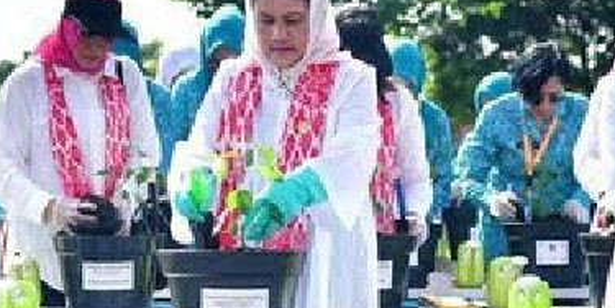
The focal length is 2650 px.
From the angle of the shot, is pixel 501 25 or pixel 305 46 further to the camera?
pixel 501 25

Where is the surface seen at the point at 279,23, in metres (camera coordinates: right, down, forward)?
(-0.07, -0.33, 6.64)

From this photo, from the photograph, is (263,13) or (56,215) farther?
(56,215)

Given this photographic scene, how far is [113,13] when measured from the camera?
27.8 feet

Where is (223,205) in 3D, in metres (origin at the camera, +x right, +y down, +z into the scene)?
(-0.21, 0.13, 6.53)

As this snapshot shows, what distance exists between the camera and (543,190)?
36.5 ft

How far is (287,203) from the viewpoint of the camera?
6.24 metres

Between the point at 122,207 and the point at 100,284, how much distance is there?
0.53 metres

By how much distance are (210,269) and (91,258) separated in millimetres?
1943

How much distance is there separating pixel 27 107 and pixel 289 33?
2.05 m

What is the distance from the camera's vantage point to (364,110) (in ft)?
22.2

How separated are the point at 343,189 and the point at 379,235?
2.44m

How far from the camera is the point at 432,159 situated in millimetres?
13183

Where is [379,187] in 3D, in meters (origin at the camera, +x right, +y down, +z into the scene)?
(0.25, 0.12, 9.23)

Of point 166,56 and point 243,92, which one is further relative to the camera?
point 166,56

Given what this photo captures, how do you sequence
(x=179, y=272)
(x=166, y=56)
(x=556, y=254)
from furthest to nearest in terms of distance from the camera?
(x=166, y=56) > (x=556, y=254) > (x=179, y=272)

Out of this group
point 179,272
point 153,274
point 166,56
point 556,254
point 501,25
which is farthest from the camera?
point 501,25

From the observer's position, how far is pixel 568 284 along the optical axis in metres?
10.7

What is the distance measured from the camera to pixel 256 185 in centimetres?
667

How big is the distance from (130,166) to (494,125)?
2.92 meters

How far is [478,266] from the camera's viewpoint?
10.6 metres

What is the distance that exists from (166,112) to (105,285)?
121 inches

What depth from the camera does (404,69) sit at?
1225cm
